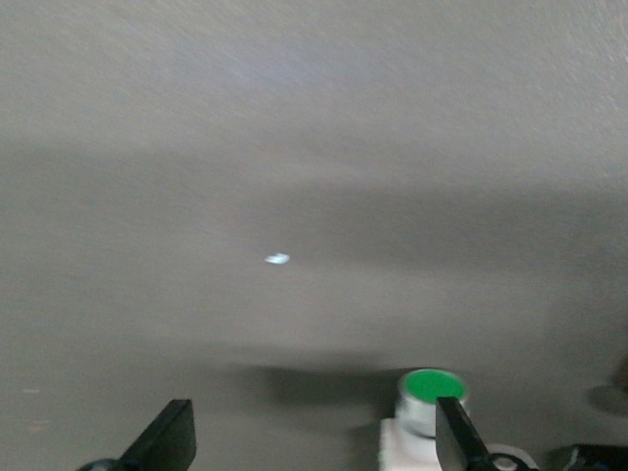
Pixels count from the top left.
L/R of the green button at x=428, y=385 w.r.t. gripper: right
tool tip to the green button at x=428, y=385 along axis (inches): 0.3
